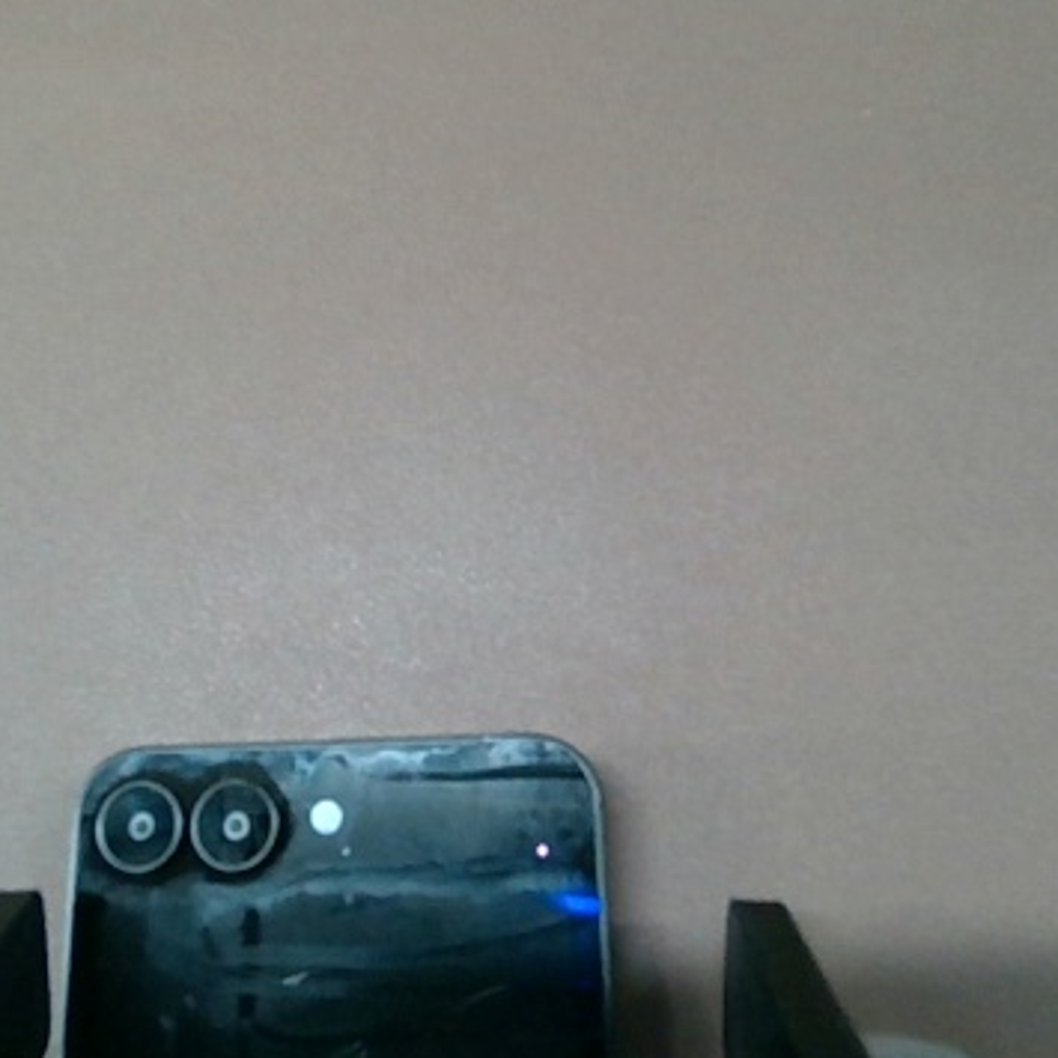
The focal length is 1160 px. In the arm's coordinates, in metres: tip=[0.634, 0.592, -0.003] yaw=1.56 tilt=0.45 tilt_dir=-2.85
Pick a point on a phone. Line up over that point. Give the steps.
Phone: pixel (341, 958)
Where the gripper would land: (396, 928)
Gap right in the image: about -0.003 m
Gap up in the image: about -0.003 m
Image right, in the arm's axes = (cos(yaw), sin(yaw)) = (cos(1.56), sin(1.56)) = (0.011, 1.000)
Image up, in the arm's axes = (-sin(yaw), cos(yaw)) = (-1.000, 0.011)
Move = gap right * image right + gap up * image up = -0.003 * (0.011, 1.000) + (-0.003) * (-1.000, 0.011) = (0.003, -0.003) m
New position = tip + move = (0.634, 0.592) + (0.003, -0.003) = (0.637, 0.589) m
Distance to move = sqrt(0.003^2 + (-0.003)^2) = 0.004 m
Lined up already (within 0.02 m)? 0.004 < 0.02, so yes
